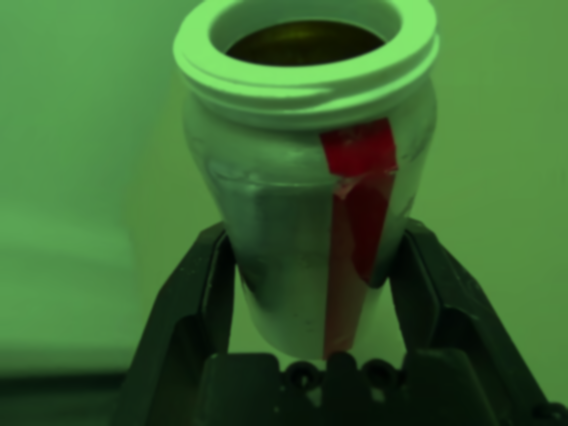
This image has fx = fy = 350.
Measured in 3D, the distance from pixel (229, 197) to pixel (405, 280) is 2 inches.
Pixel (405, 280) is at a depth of 4 inches.
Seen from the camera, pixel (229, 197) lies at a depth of 3 inches.
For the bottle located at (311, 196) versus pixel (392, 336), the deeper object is pixel (392, 336).
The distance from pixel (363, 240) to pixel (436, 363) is 1 inch.
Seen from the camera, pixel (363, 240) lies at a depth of 3 inches.
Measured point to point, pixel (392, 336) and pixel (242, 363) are 8 inches apart.
